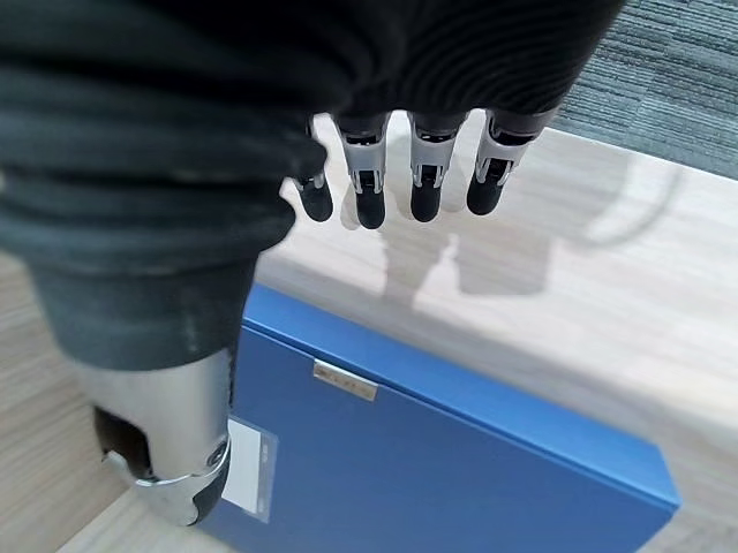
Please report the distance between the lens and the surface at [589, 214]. Maybe 185 mm.
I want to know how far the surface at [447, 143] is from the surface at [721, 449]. It's about 249 mm.
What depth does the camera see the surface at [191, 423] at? I'd say 75 mm.
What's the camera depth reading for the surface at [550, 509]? 181 mm, roughly.
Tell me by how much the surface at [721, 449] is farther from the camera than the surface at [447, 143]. 72 mm.
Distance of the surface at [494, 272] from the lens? It's roughly 213 mm from the lens.
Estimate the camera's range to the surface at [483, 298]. Close to 222 mm.
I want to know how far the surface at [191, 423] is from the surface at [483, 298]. Somewhere around 187 mm.
